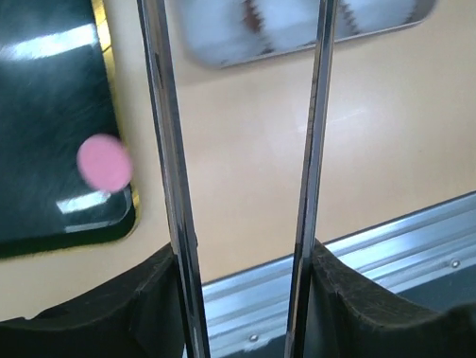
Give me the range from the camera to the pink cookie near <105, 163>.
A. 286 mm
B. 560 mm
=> A
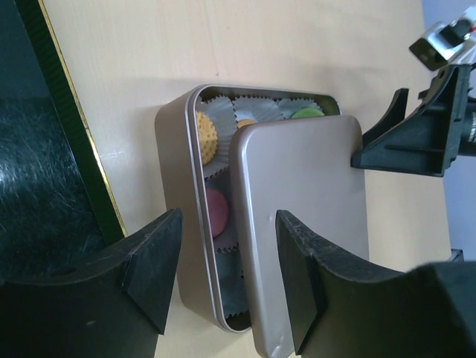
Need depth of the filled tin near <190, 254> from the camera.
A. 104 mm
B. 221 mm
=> B
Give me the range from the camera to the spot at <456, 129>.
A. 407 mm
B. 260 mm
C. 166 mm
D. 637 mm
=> B
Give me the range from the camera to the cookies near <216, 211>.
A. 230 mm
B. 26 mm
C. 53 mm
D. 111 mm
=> A
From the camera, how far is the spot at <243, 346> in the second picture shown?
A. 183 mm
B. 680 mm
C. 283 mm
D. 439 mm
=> C
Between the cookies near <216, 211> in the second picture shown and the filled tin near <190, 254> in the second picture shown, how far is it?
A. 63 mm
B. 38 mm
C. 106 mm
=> B
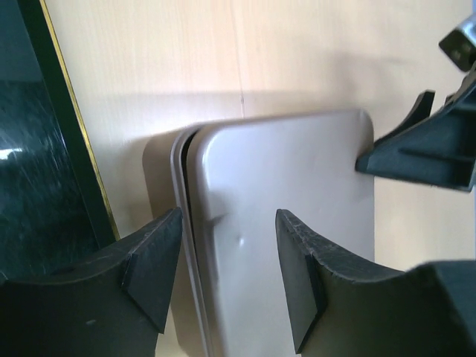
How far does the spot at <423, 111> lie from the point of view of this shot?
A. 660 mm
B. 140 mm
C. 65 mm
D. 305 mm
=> D
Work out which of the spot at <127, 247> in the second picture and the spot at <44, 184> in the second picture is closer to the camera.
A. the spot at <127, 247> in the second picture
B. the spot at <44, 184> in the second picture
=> A
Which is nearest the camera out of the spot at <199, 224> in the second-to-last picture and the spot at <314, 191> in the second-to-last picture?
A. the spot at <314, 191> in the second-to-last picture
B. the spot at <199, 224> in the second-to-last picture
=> B
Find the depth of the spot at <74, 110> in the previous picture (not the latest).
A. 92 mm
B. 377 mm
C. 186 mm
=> C
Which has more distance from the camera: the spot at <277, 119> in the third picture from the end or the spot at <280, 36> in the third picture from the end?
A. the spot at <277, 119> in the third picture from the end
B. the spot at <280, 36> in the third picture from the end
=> A
